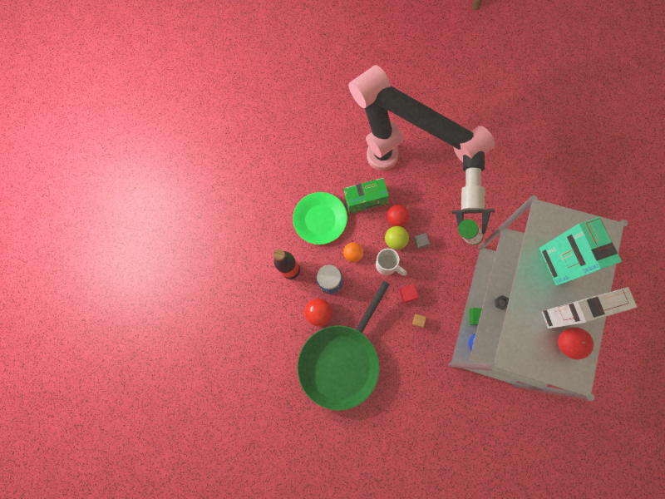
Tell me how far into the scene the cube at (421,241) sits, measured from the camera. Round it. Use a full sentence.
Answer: From the look of it, the cube at (421,241) is 1.5m from the camera.
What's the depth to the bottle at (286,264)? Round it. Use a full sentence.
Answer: Relative to the camera, the bottle at (286,264) sits at a depth of 1.3m.
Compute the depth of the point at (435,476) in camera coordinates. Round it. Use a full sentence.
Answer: The camera's distance to the point at (435,476) comes out to 1.4m.
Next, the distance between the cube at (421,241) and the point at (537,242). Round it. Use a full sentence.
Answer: The straight-line distance between the cube at (421,241) and the point at (537,242) is 0.5m.
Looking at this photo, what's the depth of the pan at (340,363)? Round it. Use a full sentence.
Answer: From the lens, the pan at (340,363) is about 1.4m away.
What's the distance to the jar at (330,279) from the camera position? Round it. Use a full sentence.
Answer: The camera sees the jar at (330,279) at a depth of 1.4m.
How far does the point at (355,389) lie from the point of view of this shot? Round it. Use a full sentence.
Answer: The point at (355,389) sits 1.4m from the camera.
